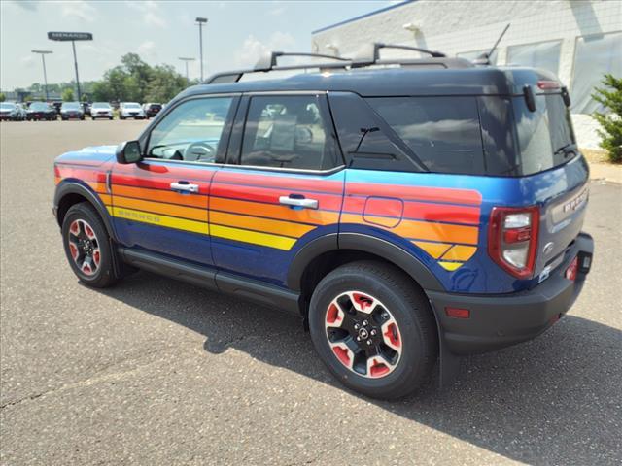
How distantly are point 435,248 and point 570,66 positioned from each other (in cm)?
1415

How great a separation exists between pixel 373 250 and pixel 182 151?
74.7 inches

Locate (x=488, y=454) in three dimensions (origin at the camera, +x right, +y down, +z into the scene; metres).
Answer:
(0.87, 1.08, 2.38)

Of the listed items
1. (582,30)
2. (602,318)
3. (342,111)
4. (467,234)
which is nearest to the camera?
(467,234)

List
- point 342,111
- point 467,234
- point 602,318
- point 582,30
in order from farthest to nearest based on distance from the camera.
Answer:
1. point 582,30
2. point 602,318
3. point 342,111
4. point 467,234

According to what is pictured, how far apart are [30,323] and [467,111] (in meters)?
3.50

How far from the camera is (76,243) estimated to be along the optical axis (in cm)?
448

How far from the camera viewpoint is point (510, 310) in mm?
2330

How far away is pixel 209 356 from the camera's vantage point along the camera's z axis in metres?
3.29

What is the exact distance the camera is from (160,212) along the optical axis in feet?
11.9

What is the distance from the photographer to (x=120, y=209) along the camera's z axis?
3945 mm

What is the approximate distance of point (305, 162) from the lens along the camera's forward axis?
291cm

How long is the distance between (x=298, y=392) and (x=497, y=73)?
2038 mm

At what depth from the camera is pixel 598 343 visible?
3.41m

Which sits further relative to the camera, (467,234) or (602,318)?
(602,318)

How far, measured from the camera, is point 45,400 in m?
2.81

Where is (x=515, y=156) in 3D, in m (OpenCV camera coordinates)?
(0.95, -0.36, 2.27)

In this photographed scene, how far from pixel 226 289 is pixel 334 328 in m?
0.90

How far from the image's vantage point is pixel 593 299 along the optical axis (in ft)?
13.6

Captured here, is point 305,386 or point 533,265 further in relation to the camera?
point 305,386

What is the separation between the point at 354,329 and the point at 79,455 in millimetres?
1544

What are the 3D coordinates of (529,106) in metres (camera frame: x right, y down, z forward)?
(1.07, -0.62, 2.38)

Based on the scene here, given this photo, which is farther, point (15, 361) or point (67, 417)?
point (15, 361)
